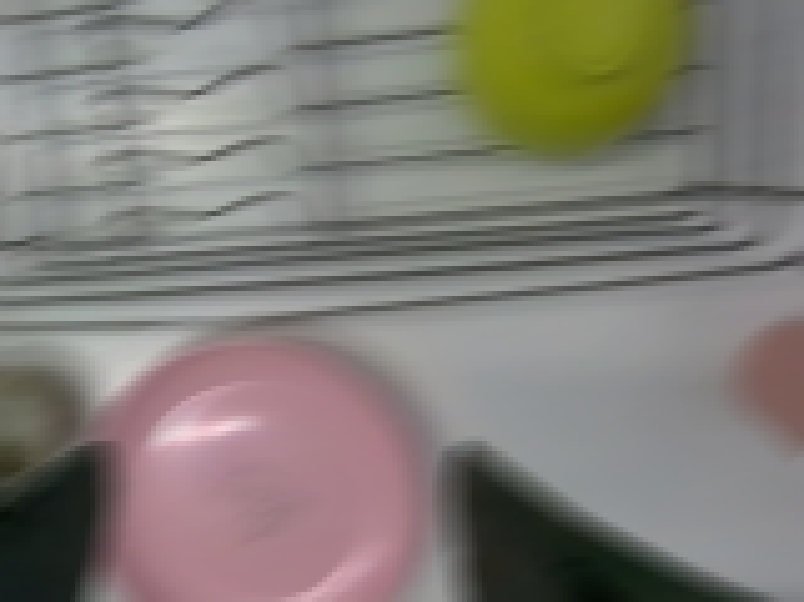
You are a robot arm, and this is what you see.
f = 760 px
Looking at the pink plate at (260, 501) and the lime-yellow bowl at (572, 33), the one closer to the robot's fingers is the lime-yellow bowl.
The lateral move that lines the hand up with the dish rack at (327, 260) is 0.017 meters right.
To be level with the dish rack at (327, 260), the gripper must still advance 0.240 meters.
